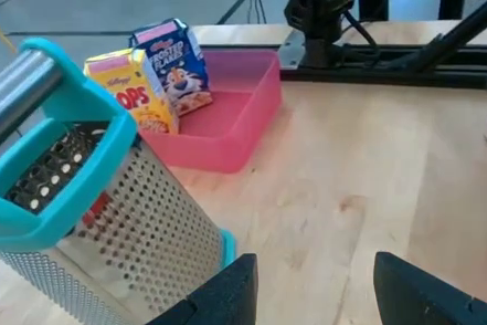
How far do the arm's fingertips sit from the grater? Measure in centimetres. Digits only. 16.1
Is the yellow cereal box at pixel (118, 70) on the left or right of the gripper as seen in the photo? left
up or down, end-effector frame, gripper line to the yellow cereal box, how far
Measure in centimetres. 6.0 up
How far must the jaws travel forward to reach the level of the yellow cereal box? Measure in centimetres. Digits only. 37.5
